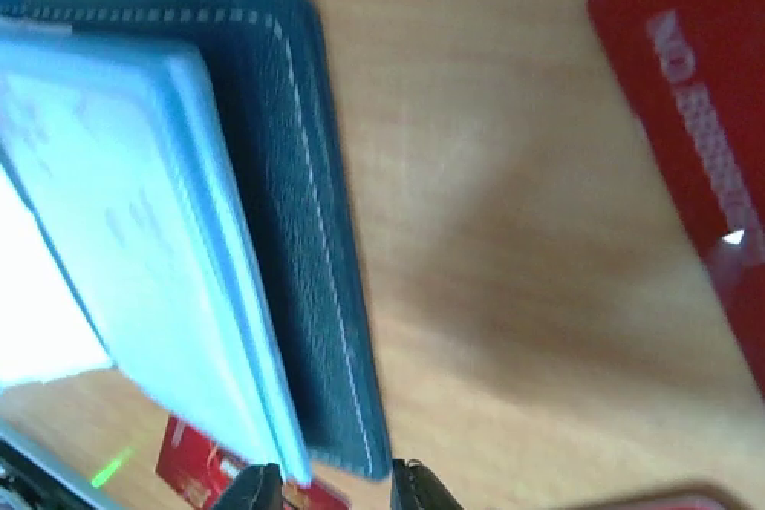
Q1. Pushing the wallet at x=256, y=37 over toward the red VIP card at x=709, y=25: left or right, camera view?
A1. right

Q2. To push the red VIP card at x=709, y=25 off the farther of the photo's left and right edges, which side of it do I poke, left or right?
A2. right

